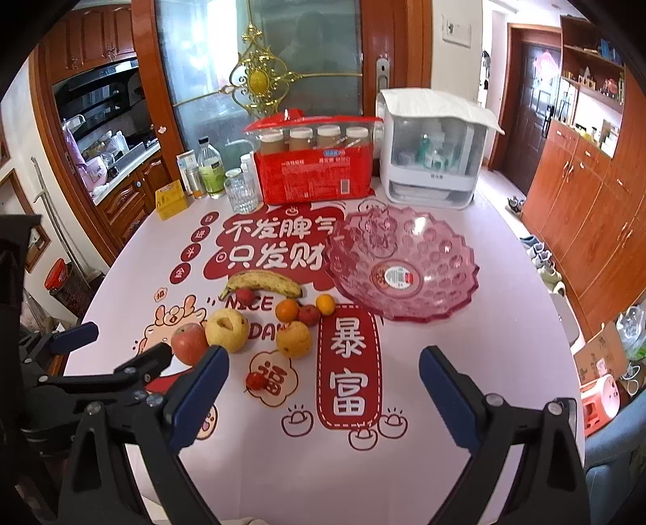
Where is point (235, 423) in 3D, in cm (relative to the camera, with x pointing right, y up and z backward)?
(-12.8, -21.0, -29.7)

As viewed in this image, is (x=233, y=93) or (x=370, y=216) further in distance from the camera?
(x=233, y=93)

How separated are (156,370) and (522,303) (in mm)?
586

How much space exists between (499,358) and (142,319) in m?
0.694

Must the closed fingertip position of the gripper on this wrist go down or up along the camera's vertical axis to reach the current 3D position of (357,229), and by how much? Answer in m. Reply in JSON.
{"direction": "up", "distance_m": 0.133}

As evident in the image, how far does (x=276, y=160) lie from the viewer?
1.727ft

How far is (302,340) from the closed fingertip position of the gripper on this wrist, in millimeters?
212

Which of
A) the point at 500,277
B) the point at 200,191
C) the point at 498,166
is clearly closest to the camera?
the point at 500,277

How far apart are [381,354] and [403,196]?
431mm

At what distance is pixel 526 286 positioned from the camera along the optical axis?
416 mm

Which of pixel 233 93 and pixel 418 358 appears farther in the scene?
pixel 233 93

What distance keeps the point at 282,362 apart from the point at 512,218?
7.887 feet

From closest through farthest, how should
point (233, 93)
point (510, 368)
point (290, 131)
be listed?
point (510, 368) → point (290, 131) → point (233, 93)

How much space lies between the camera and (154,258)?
1.766 feet

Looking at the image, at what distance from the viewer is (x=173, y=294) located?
0.458 m

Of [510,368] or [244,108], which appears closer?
[510,368]

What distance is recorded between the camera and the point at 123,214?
46.35 inches

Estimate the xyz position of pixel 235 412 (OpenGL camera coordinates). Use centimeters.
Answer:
(-13.0, -19.7, -30.8)

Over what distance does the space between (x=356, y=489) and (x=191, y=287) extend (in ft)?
1.542

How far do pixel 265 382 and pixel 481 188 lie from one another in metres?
2.718

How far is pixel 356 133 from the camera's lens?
510 millimetres

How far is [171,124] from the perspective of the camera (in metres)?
0.583

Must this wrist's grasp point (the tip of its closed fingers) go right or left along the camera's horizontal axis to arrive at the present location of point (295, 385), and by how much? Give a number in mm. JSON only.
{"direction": "left", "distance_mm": 42}

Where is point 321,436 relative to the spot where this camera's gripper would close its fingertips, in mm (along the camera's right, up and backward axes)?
(-5, -178, -156)

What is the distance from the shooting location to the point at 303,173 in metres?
0.558

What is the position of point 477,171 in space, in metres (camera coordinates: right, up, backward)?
(0.387, 0.269, -0.493)

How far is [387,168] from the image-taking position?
1.780 feet
